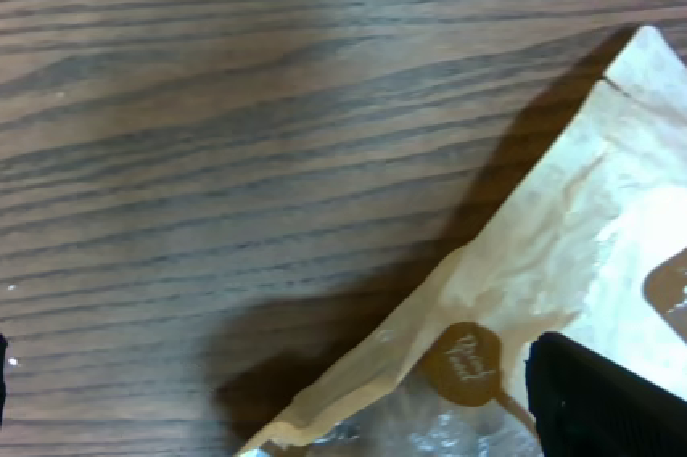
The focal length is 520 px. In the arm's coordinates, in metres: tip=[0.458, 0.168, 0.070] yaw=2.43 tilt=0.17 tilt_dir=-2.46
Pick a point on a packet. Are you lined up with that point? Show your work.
Packet: pixel (634, 243)
Going straight down, the gripper lands at: (272, 216)
Offset right in the image ≈ 0.093 m
Offset up in the image ≈ 0.006 m (measured in the arm's xy plane; from this camera angle, the point appears below the landing spot)
Image right, in the arm's axes = (cos(yaw), sin(yaw)) = (cos(2.43), sin(2.43)) = (-0.757, 0.653)
Image up, in the arm's axes = (-sin(yaw), cos(yaw)) = (-0.653, -0.757)
Move = offset right * image right + offset up * image up = 0.093 * (-0.757, 0.653) + 0.006 * (-0.653, -0.757) = (-0.074, 0.056) m
Target = tip + move = (0.458, 0.168) + (-0.074, 0.056) = (0.384, 0.224) m
Length of the move = sqrt((-0.074)^2 + 0.056^2) = 0.093 m
Lined up (within 0.02 m)? 0.093 >= 0.02, so no
